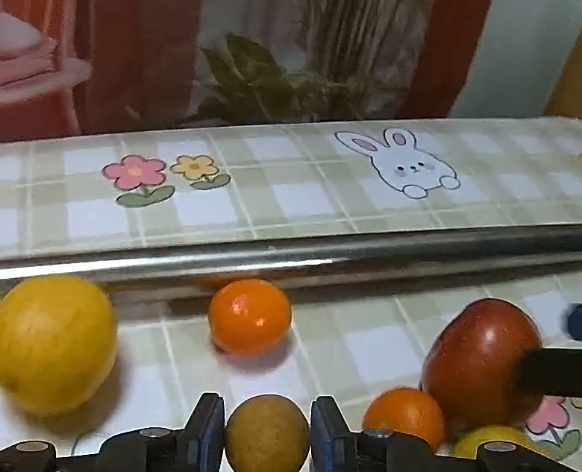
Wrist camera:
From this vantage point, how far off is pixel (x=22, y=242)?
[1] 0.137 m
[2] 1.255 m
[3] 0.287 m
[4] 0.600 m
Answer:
[3] 0.287 m
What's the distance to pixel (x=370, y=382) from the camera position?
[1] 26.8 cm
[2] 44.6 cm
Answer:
[1] 26.8 cm
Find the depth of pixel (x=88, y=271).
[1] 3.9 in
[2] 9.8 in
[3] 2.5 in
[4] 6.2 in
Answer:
[2] 9.8 in
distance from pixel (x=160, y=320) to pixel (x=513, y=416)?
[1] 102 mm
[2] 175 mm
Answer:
[2] 175 mm
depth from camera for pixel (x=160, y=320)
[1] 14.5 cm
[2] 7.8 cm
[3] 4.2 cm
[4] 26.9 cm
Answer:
[4] 26.9 cm
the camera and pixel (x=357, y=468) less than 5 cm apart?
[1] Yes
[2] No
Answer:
[2] No
